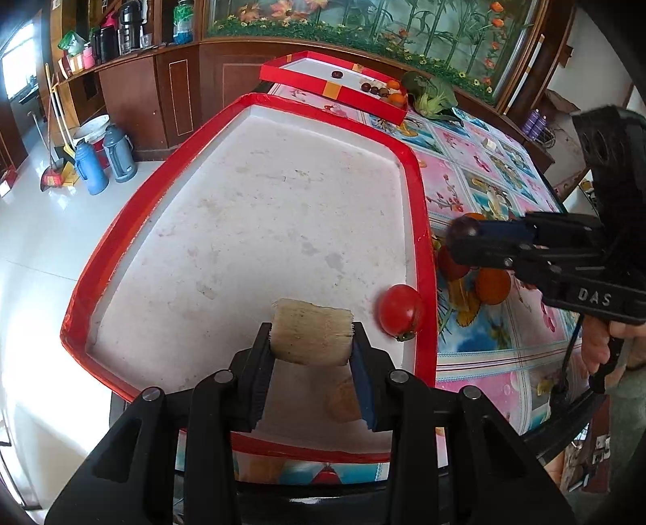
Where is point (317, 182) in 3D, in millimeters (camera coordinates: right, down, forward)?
(6, -73, 212)

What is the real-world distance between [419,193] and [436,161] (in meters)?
0.146

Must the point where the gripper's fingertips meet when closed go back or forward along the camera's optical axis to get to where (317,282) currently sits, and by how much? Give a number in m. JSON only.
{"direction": "forward", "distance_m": 0.030}

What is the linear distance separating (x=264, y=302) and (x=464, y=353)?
0.156m

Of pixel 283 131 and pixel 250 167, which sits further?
pixel 283 131

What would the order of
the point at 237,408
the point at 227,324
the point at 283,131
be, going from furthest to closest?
the point at 283,131
the point at 227,324
the point at 237,408

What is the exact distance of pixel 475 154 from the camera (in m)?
0.375

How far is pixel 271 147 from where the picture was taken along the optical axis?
22.5cm

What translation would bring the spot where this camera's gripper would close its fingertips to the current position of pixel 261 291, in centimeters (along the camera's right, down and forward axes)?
(-3.0, -1.8, 1.8)

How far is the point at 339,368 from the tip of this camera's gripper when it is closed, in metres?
0.030

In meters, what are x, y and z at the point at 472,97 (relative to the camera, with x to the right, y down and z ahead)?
(0.958, -0.988, 0.983)

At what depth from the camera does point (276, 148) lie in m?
0.227

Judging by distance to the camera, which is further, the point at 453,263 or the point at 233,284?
the point at 453,263

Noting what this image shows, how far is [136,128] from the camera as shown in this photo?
103.8 centimetres

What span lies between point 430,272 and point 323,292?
76 millimetres

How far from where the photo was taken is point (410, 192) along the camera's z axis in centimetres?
22.7

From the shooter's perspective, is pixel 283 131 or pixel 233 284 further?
pixel 283 131

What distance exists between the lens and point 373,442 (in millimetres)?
113

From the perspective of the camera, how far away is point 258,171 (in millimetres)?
203

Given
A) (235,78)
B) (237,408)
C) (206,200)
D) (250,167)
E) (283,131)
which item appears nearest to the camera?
(237,408)

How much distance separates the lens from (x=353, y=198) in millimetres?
213

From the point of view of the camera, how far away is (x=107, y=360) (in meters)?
0.098

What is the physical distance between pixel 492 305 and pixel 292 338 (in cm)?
20.2

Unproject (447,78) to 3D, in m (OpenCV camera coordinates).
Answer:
(0.784, -1.062, 0.961)

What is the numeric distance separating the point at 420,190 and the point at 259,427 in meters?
0.228

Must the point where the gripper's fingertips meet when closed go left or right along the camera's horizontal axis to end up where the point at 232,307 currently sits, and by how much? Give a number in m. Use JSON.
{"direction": "left", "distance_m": 0.045}

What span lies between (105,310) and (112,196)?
147.2cm
